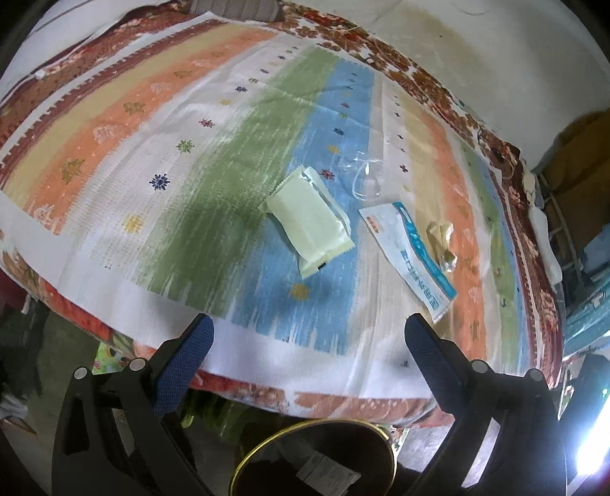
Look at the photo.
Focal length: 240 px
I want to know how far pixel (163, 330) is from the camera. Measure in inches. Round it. 7 inches
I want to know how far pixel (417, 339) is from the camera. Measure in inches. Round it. 4 inches
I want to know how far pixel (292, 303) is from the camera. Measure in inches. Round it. 9 inches
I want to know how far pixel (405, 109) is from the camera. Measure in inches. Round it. 22 inches
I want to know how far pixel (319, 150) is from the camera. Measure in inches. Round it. 13 inches
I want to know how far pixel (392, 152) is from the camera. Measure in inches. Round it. 17 inches
